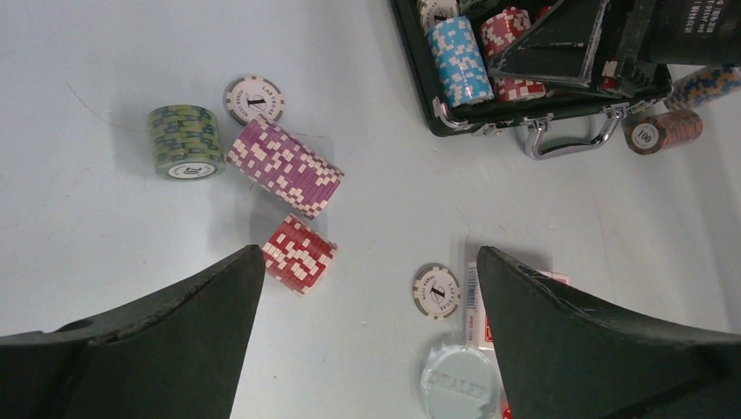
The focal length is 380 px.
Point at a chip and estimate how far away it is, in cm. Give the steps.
Position in the image: (253, 95)
Edge pixels: (224, 102), (283, 96)
Apparent size = √((283 − 224)² + (102 − 96)²) = 59 px
Real size ≈ 4.2 cm
Distance = focal length × real size ÷ apparent size = 380 × 4.2 ÷ 59 = 27.1 cm
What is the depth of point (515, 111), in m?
0.315
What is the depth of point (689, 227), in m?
0.415
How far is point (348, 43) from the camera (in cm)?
31.1
